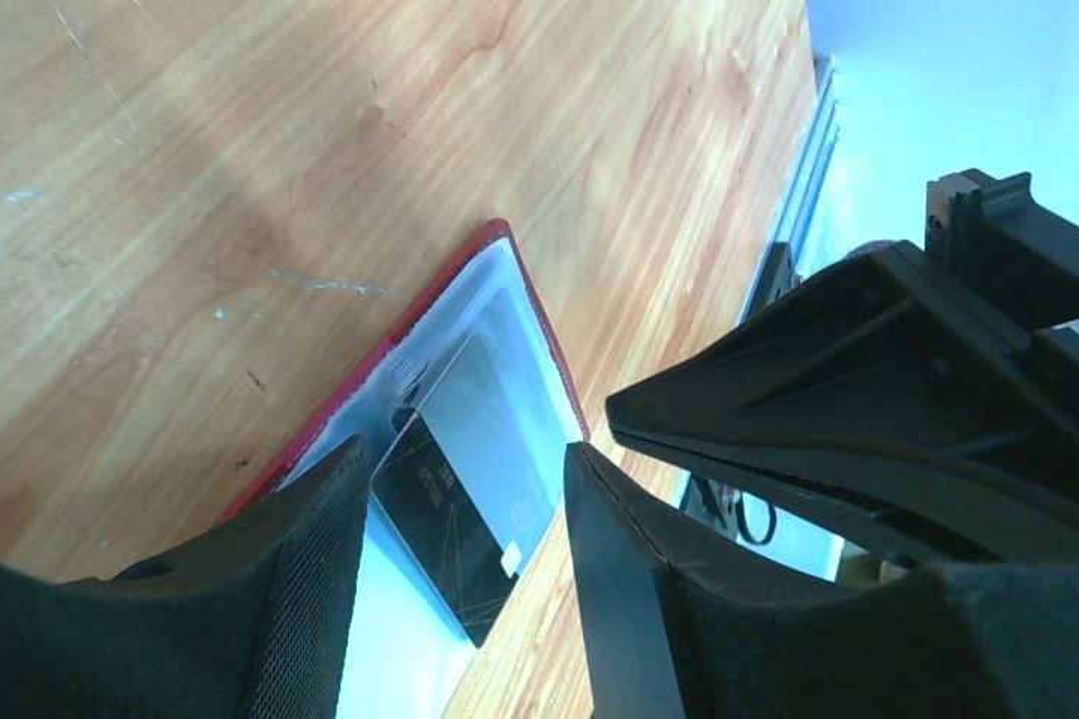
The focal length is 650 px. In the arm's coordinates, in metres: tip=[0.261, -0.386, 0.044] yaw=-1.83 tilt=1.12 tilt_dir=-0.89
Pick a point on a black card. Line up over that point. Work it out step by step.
Black card: at (417, 486)
Where the gripper would land: (399, 434)
Error right in the image ≈ 0.007 m
Error up in the image ≈ -0.015 m
Image right, in the arm's axes = (cos(yaw), sin(yaw)) = (cos(-1.83), sin(-1.83)) = (-0.256, -0.967)
Image up, in the arm's axes = (-sin(yaw), cos(yaw)) = (0.967, -0.256)
Move = error right × image right + error up × image up = 0.007 × (-0.256, -0.967) + (-0.015) × (0.967, -0.256) = (-0.016, -0.003) m
Target = tip + move = (0.261, -0.386) + (-0.016, -0.003) = (0.245, -0.389) m
Distance to move = √((-0.016)² + (-0.003)²) = 0.016 m
Lined up already (within 0.02 m)? 0.016 < 0.02, so yes
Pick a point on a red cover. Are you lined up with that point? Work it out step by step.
Red cover: at (496, 231)
Where the gripper would land: (399, 434)
Error right in the image ≈ 0.049 m
Error up in the image ≈ 0.057 m
Image right, in the arm's axes = (cos(yaw), sin(yaw)) = (cos(-1.83), sin(-1.83)) = (-0.256, -0.967)
Image up, in the arm's axes = (-sin(yaw), cos(yaw)) = (0.967, -0.256)
Move = error right × image right + error up × image up = 0.049 × (-0.256, -0.967) + 0.057 × (0.967, -0.256) = (0.043, -0.062) m
Target = tip + move = (0.261, -0.386) + (0.043, -0.062) = (0.304, -0.448) m
Distance to move = √(0.043² + (-0.062)²) = 0.075 m
Lined up (within 0.02 m)? 0.075 ≥ 0.02, so no
